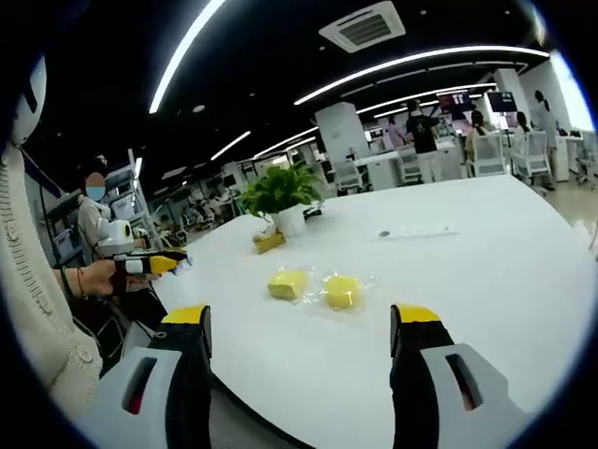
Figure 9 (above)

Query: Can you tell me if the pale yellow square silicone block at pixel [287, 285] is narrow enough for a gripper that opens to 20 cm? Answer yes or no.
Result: yes
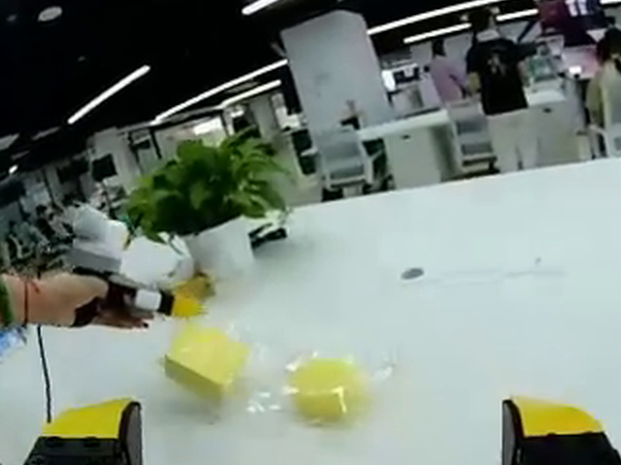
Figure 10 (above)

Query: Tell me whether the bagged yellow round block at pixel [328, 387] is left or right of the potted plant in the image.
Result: right
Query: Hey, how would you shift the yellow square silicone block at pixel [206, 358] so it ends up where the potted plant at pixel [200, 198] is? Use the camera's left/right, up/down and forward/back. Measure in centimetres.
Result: left by 9.5 cm / up by 21.9 cm / forward by 30.5 cm
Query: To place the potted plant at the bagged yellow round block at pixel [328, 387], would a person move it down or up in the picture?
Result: down
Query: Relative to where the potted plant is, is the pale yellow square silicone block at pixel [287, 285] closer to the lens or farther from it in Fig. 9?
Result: closer
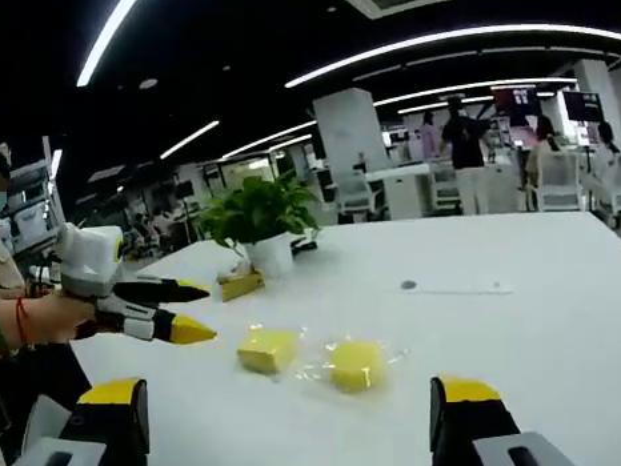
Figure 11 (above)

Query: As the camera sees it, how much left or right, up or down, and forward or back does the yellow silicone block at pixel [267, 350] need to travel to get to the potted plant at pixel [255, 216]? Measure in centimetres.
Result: left by 5.5 cm / up by 27.0 cm / forward by 30.8 cm
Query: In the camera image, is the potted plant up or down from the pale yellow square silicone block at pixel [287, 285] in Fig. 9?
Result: up
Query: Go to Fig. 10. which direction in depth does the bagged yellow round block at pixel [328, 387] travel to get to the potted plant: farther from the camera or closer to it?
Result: farther
